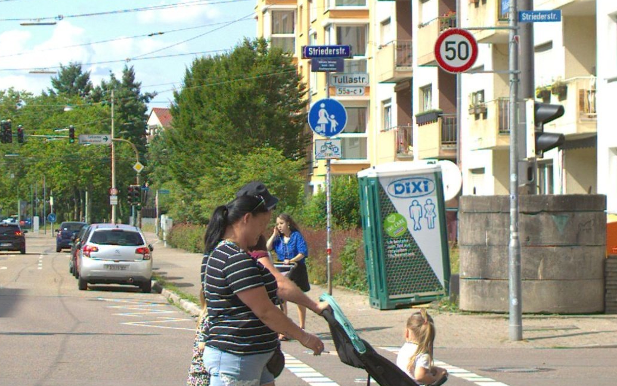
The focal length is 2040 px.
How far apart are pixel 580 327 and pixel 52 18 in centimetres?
5299

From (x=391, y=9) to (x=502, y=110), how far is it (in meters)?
22.0

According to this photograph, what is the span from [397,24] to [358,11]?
2.63 metres

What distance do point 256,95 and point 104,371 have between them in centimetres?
5955

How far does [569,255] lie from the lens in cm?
2975

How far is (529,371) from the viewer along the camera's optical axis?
68.9 ft

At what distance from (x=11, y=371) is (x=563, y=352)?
24.9 feet

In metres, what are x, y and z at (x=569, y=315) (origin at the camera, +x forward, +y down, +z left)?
(29.62, 1.75, -3.76)

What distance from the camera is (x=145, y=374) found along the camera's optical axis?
19.9 m

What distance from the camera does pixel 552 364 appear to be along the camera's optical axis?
22082mm

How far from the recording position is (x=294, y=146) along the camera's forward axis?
80049 millimetres

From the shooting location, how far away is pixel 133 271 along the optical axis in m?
46.5

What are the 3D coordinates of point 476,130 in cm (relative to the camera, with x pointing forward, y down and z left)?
(5877, -176, -480)

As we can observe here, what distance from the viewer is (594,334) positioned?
27095 millimetres

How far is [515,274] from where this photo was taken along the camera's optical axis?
29955 millimetres

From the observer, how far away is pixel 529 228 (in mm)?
29858

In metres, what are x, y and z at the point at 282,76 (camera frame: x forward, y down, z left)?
(80.13, -4.52, 1.04)
